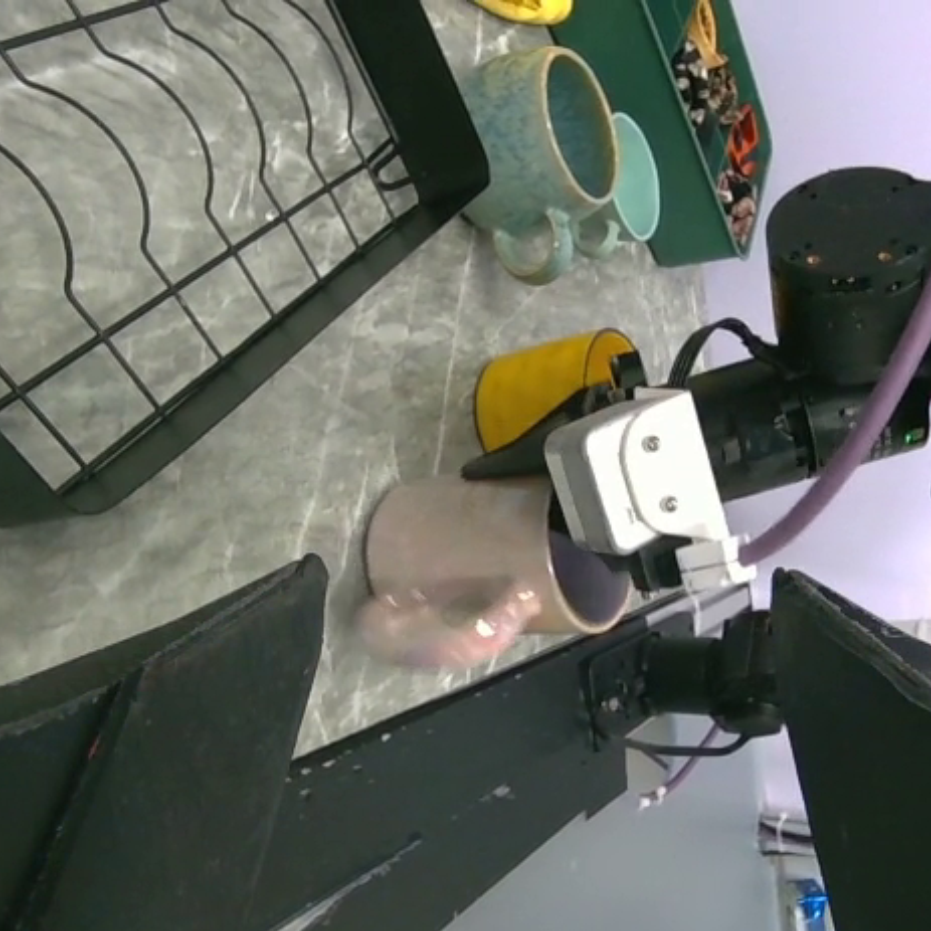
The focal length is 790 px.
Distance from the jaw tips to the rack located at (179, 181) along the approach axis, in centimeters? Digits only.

23.0

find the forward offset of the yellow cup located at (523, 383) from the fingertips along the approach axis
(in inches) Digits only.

10.7

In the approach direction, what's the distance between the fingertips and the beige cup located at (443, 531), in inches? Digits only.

5.5

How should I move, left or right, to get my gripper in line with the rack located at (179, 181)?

left

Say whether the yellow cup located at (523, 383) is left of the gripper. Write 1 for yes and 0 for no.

1

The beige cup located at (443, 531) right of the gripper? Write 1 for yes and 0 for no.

0

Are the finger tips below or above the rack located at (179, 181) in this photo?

below

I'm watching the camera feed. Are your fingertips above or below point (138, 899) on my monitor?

above

